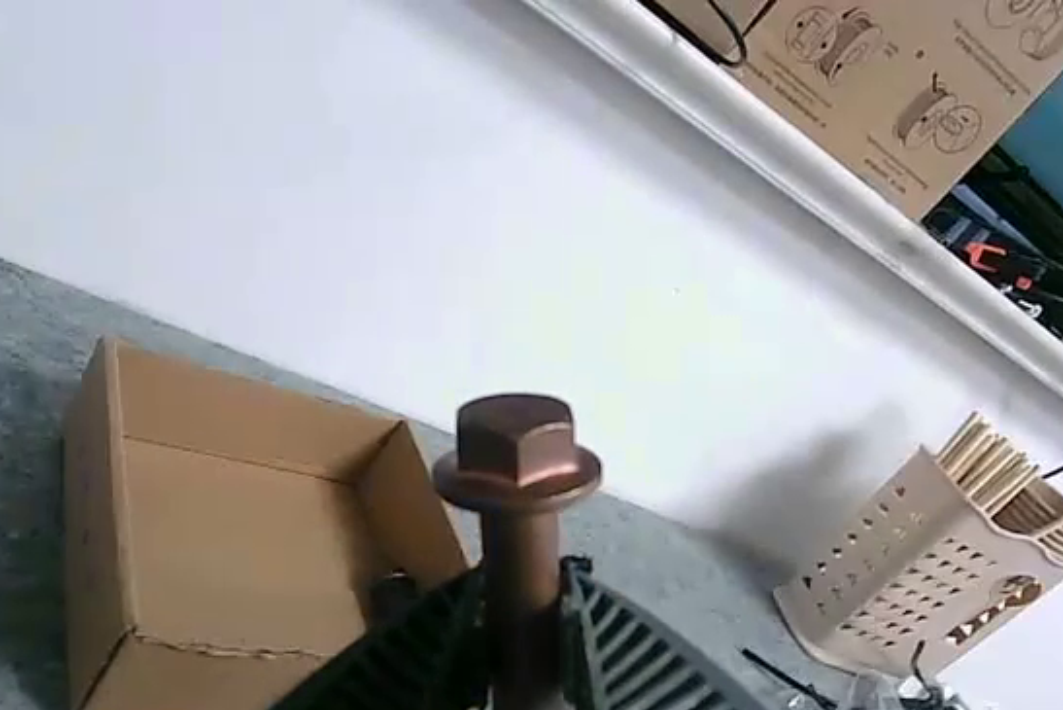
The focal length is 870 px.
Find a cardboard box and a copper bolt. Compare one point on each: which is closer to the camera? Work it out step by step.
Cardboard box: pixel (241, 506), depth ≈ 42.3 cm
Copper bolt: pixel (517, 467), depth ≈ 11.0 cm
Depths: 11.0 < 42.3
Closer to the camera: copper bolt
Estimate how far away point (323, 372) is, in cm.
52.0
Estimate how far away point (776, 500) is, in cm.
69.8
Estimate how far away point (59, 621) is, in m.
0.317
